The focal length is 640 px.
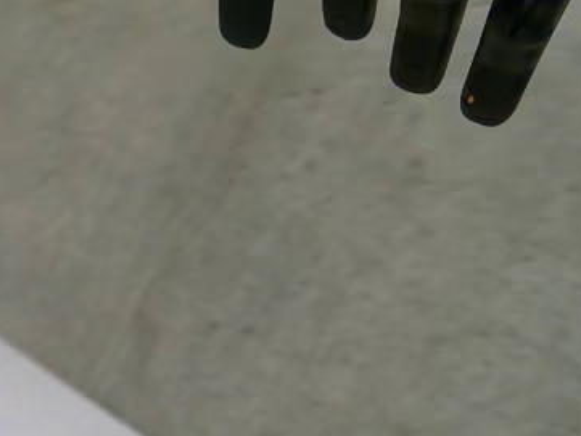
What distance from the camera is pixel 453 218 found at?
25.59 inches

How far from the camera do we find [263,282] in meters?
0.682

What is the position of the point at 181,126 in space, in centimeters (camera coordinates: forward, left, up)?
(71.2, 12.3, 10.2)

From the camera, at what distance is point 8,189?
750 millimetres

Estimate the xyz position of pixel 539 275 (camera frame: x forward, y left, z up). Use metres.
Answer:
(0.631, -0.237, -0.056)

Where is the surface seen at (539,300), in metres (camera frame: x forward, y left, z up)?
(0.629, -0.237, -0.080)

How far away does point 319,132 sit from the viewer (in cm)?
68.2

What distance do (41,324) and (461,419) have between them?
1.581ft

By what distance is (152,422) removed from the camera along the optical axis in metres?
0.694

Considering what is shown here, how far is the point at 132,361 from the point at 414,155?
380 millimetres

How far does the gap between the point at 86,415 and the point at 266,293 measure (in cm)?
23.7

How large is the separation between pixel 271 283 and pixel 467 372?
216 mm

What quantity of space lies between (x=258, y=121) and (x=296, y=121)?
42mm

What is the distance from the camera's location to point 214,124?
0.705 meters

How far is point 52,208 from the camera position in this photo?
0.736m

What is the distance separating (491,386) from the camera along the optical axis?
0.632 m

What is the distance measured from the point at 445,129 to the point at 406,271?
146mm

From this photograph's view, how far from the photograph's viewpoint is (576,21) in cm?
64.0
